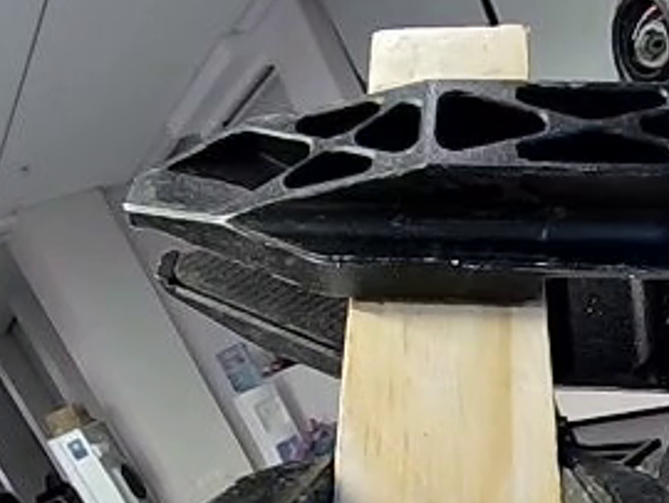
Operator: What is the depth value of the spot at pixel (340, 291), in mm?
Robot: From the lens, the spot at pixel (340, 291) is about 108 millimeters away.
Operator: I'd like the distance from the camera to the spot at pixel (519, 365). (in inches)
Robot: The camera is separated from the spot at pixel (519, 365) by 3.7 inches.
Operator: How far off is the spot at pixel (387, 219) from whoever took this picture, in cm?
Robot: The range from the camera to the spot at pixel (387, 219) is 10.4 centimeters.
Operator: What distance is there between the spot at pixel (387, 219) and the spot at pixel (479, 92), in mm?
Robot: The 3D distance between the spot at pixel (387, 219) and the spot at pixel (479, 92) comes to 24 millimeters.
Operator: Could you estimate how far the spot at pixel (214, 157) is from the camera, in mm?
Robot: The distance from the camera to the spot at pixel (214, 157) is 122 millimeters.
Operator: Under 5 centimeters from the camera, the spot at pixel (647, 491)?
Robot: No.
